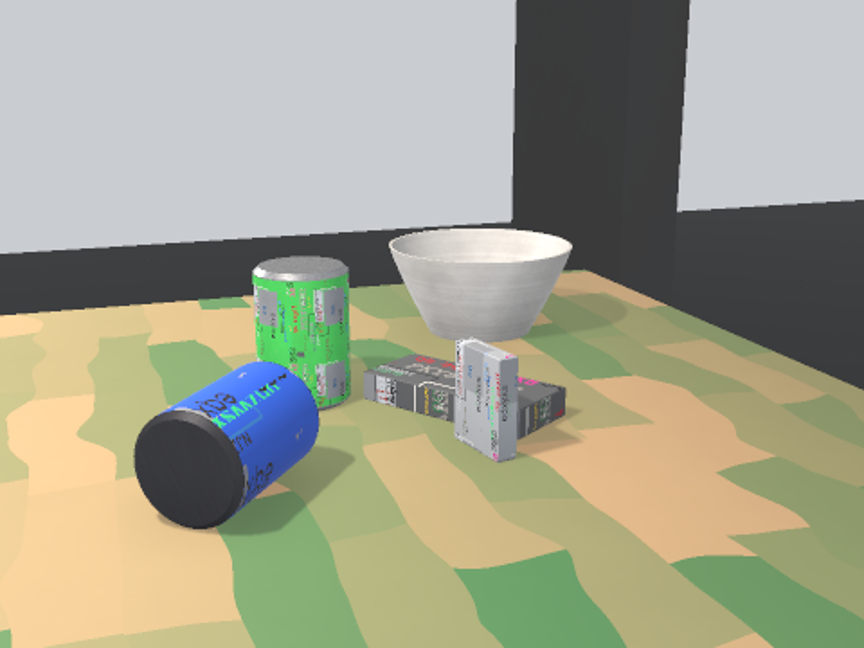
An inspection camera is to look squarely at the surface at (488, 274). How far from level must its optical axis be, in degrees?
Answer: 21°
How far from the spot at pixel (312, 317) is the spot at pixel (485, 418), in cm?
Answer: 16.0 cm
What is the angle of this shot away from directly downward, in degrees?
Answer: 75°
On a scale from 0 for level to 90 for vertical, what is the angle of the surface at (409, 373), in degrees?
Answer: 2°
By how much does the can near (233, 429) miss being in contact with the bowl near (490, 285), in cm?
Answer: 28.8 cm
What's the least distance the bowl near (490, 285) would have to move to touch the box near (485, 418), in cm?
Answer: 20.1 cm
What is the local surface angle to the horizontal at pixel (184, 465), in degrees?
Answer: 90°
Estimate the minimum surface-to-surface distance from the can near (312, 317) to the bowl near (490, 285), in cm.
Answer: 13.2 cm
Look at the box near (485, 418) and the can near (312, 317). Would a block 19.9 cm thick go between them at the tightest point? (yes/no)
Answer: No
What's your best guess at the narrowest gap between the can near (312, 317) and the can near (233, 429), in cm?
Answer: 9.1 cm
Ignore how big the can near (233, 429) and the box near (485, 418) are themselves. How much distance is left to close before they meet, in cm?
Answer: 11.0 cm
